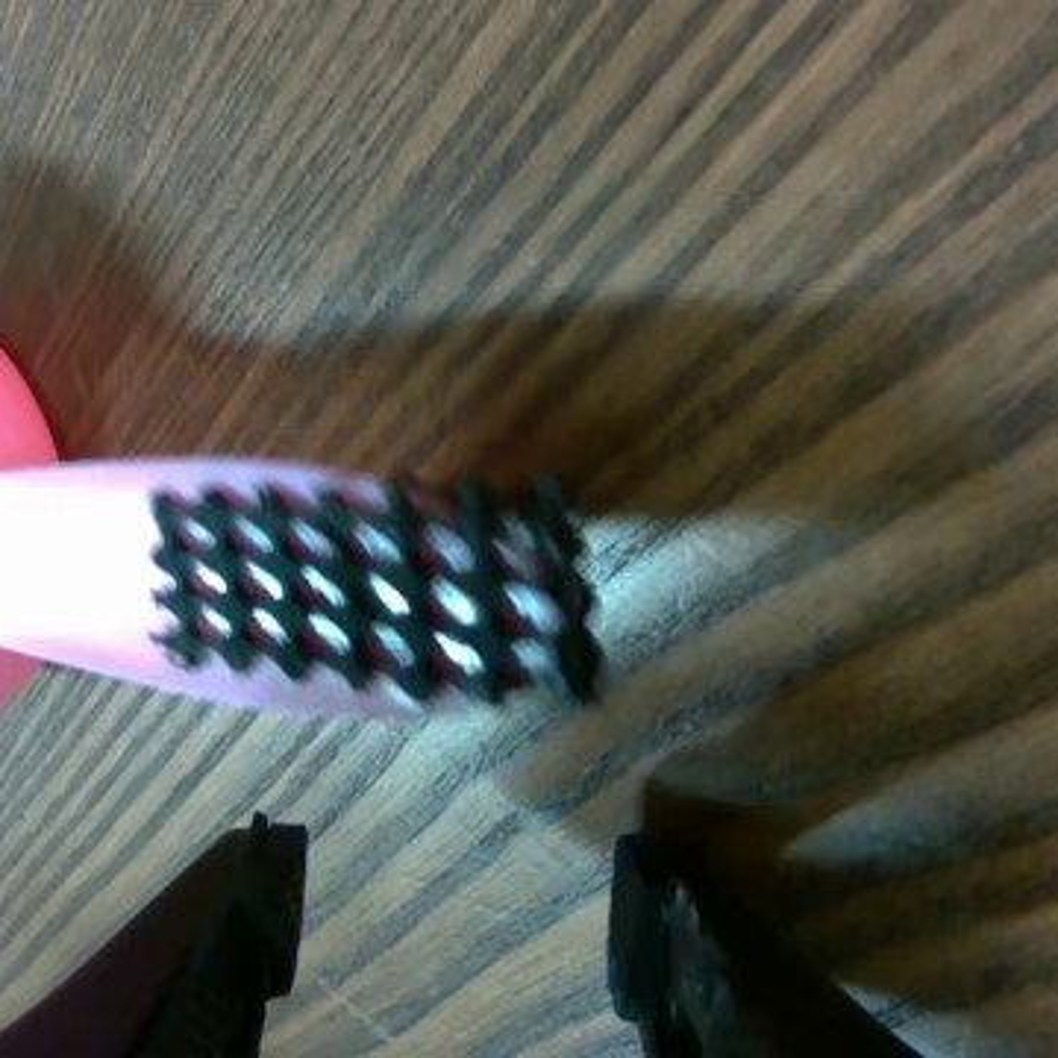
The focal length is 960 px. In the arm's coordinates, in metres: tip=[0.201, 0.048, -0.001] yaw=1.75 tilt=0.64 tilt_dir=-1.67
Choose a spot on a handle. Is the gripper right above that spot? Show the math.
Handle: pixel (13, 548)
Where the gripper would land: (525, 818)
Error right in the picture ≈ -0.043 m
Error up in the picture ≈ 0.030 m
Picture right, in the arm's axes = (cos(yaw), sin(yaw)) = (cos(1.75), sin(1.75)) = (-0.178, 0.984)
Picture up, in the arm's axes = (-sin(yaw), cos(yaw)) = (-0.984, -0.178)
Move = error right × picture right + error up × picture up = -0.043 × (-0.178, 0.984) + 0.030 × (-0.984, -0.178) = (-0.022, -0.048) m
Goal = tip + move = (0.201, 0.048) + (-0.022, -0.048) = (0.179, 0.000) m
Distance to move = √((-0.022)² + (-0.048)²) = 0.053 m
Lined up (within 0.02 m)? 0.053 ≥ 0.02, so no
